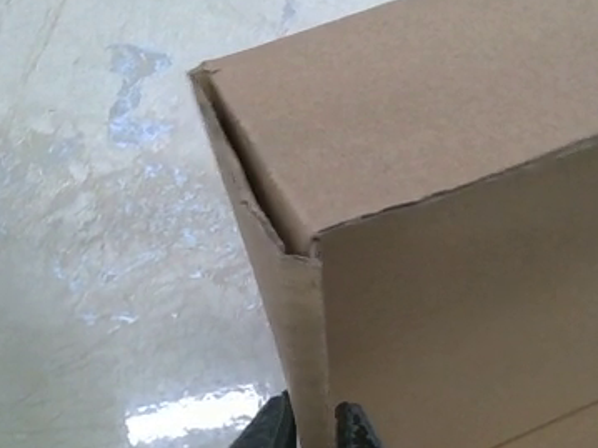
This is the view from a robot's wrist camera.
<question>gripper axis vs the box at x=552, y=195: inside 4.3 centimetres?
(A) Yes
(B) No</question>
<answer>(B) No</answer>
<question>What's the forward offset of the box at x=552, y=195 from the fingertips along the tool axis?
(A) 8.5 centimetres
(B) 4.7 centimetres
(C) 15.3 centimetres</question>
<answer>(A) 8.5 centimetres</answer>
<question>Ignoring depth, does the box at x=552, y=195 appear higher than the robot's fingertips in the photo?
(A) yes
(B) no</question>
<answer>(A) yes</answer>
